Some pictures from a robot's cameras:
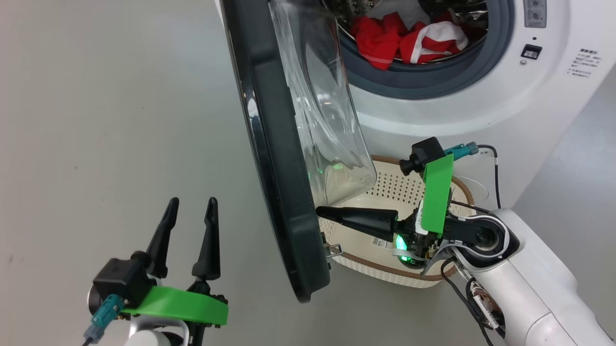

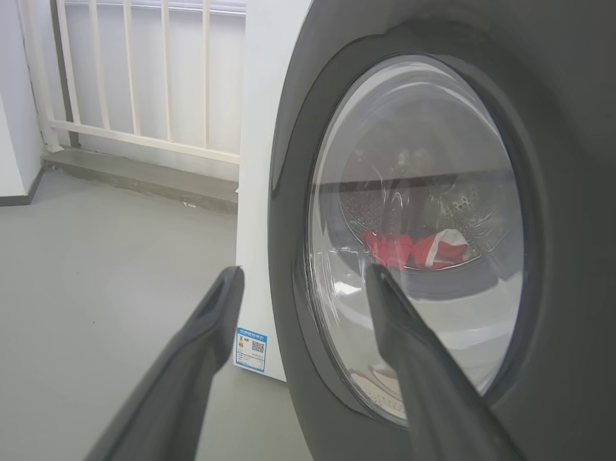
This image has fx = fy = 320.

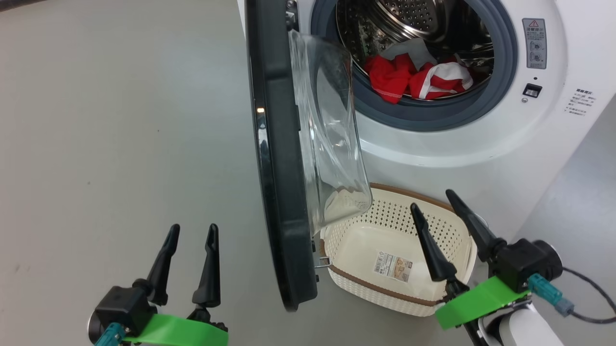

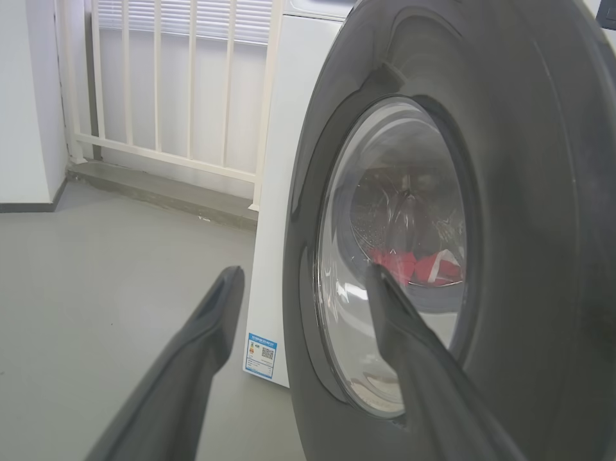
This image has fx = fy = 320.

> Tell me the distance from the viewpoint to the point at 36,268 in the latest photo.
about 965 mm
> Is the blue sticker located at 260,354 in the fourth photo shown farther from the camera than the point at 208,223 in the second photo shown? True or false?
false
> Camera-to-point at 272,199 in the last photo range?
about 522 mm
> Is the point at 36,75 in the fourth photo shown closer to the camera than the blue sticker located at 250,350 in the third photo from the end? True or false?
false
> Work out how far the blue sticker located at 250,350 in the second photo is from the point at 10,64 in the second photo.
about 1442 mm
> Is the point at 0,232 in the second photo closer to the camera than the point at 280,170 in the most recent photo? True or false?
false
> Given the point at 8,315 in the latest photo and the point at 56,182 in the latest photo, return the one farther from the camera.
the point at 56,182 in the latest photo
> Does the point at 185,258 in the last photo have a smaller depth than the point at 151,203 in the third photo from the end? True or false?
true
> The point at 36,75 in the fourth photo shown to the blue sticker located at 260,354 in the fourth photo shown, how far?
about 1396 mm
